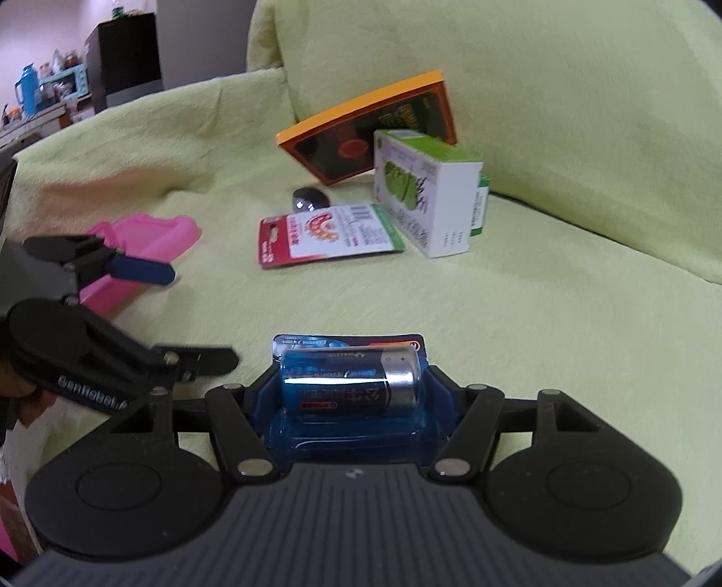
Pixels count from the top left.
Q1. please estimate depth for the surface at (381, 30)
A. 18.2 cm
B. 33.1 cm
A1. B

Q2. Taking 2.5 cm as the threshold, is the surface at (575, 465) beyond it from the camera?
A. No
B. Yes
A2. B

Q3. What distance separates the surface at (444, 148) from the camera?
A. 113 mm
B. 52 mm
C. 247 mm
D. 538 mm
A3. C

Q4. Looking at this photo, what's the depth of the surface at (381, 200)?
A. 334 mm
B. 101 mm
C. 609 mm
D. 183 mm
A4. A

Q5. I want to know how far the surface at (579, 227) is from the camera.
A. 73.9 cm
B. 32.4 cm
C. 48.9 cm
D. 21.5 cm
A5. B

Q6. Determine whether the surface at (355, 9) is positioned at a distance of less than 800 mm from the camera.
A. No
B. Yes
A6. B

